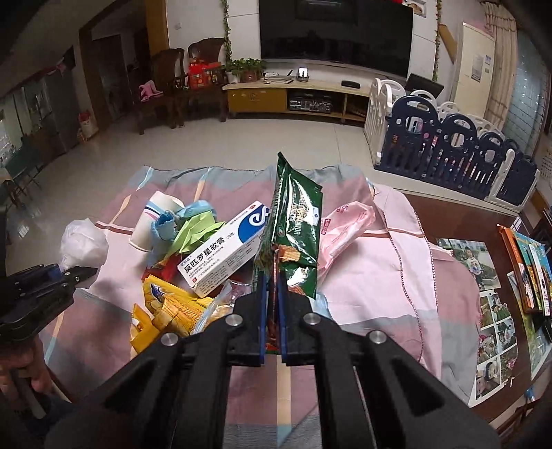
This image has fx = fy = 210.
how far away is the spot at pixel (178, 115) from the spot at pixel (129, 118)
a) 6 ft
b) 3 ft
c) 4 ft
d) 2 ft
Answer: a) 6 ft
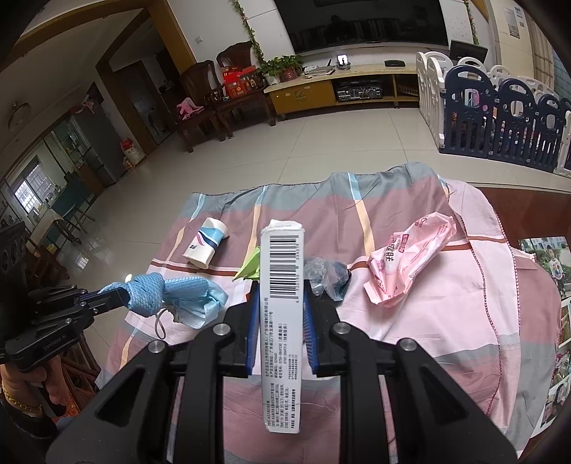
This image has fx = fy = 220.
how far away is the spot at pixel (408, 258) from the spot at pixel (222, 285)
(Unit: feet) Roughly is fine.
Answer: 1 ft.
